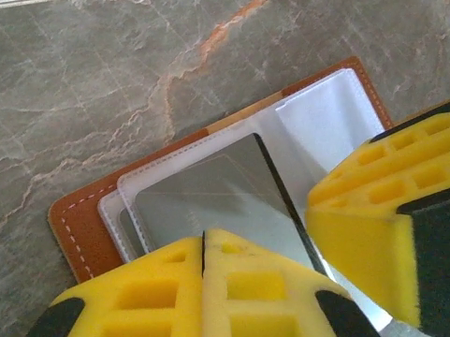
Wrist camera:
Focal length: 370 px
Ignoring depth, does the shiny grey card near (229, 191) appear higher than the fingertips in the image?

yes

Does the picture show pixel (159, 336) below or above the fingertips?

below

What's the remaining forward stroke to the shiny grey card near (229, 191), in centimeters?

3.6 centimeters

